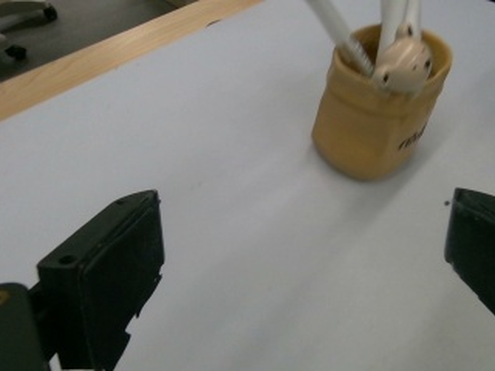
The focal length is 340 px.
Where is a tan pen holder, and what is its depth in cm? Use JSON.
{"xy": [370, 121], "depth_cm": 20.3}
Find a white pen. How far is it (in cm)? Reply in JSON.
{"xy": [351, 50], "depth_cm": 20.9}
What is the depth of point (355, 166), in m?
0.229
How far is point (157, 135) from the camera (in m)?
0.275
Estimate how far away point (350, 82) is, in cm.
19.4
